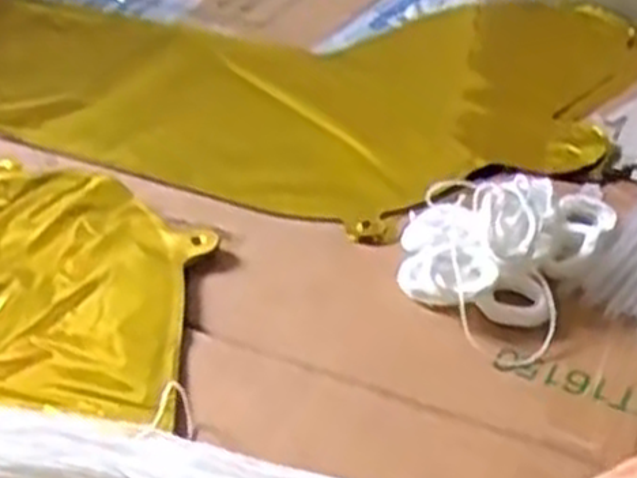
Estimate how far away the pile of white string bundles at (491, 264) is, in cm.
39.8
